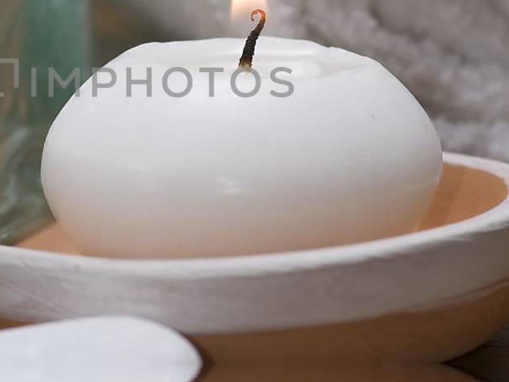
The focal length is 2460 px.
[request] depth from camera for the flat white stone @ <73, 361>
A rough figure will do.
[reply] roughly 30 centimeters
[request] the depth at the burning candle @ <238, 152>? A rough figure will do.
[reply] roughly 29 centimeters
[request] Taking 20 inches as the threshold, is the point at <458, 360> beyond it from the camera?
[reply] no
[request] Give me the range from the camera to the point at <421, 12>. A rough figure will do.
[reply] roughly 37 centimeters
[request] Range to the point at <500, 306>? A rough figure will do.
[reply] roughly 30 centimeters
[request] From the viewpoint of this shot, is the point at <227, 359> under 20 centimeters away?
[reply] no
